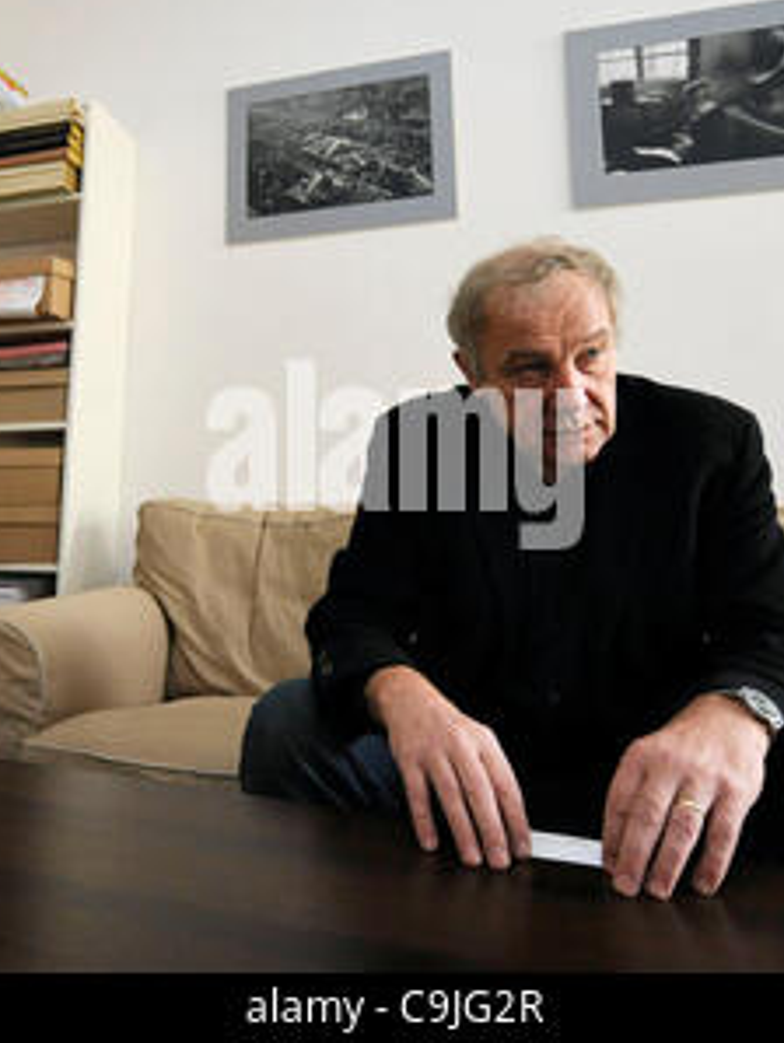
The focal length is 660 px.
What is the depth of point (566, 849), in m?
0.549
